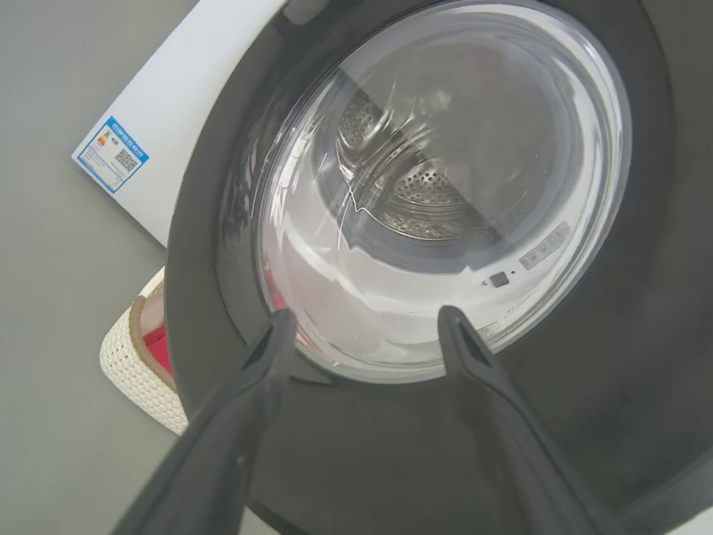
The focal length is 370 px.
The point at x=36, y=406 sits 44 centimetres from the camera.
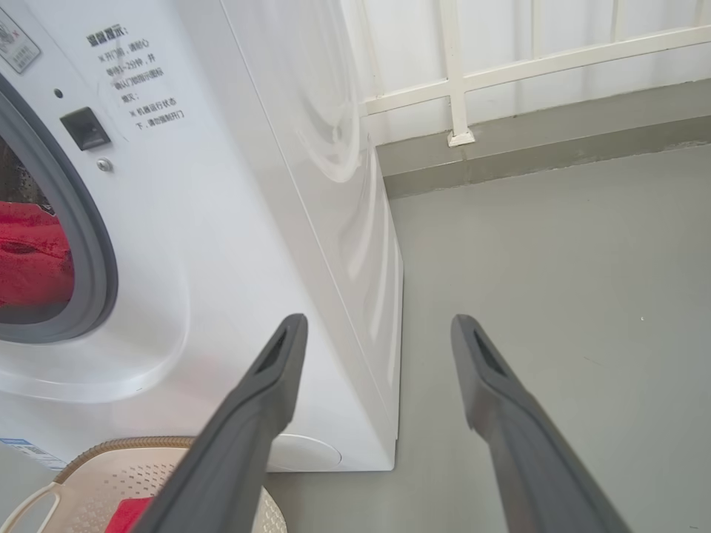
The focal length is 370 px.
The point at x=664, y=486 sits 36 centimetres from the camera.
